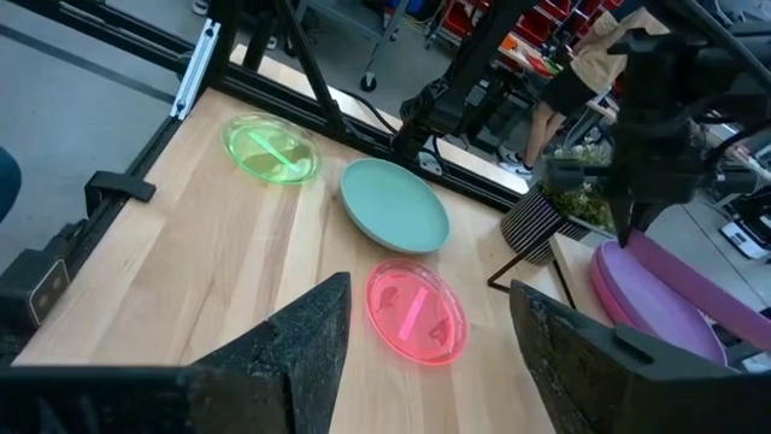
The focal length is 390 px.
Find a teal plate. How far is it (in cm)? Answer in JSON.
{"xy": [394, 206], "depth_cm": 64.4}
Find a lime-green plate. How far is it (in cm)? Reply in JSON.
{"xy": [271, 148], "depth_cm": 60.3}
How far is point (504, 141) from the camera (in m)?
3.40
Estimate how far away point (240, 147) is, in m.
0.57
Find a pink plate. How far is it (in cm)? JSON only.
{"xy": [413, 306], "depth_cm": 53.3}
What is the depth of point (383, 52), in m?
3.21
